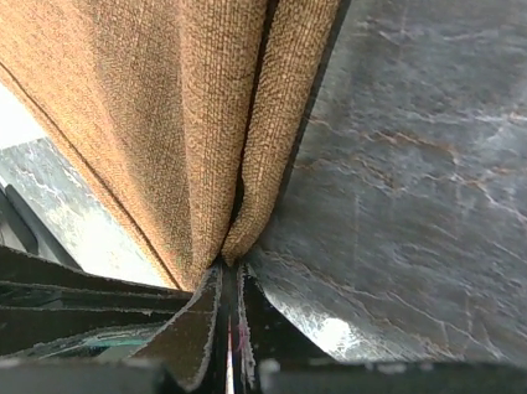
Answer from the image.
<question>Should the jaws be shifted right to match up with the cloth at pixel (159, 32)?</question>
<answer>nope</answer>
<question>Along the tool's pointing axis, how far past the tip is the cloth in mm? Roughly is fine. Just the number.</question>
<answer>42</answer>
